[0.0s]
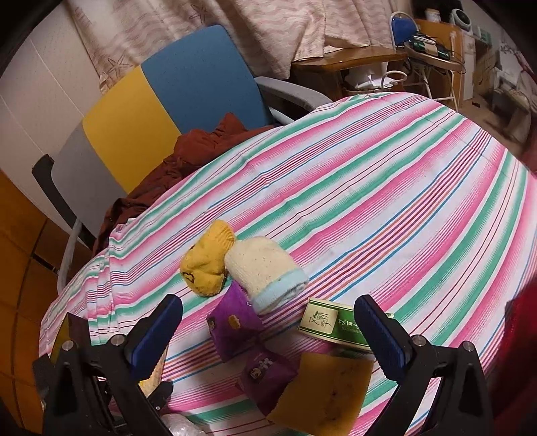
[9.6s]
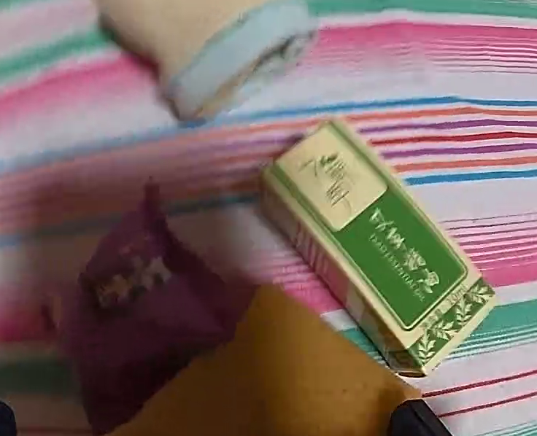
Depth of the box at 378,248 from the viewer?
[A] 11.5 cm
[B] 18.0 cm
A
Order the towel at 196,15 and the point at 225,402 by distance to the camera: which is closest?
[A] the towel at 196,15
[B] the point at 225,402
B
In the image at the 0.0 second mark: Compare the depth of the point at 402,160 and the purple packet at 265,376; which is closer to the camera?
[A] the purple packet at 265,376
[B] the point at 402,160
A
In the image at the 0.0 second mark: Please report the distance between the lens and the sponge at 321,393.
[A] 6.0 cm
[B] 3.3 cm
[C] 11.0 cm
C
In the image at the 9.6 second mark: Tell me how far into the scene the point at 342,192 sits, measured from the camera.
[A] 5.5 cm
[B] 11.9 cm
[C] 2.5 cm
B
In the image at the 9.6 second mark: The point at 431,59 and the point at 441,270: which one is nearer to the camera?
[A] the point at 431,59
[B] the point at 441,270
B
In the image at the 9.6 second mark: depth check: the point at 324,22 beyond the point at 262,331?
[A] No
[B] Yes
B
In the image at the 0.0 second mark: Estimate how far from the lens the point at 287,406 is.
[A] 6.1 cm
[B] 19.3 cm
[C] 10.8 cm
C
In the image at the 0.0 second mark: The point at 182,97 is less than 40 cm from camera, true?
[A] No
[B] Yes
A
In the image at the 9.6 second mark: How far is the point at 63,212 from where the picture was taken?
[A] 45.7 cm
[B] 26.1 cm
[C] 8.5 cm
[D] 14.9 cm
D
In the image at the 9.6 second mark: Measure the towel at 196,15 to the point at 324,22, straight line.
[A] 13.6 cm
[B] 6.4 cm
B
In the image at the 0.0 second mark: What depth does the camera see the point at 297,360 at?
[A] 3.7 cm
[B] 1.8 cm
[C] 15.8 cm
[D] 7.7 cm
C
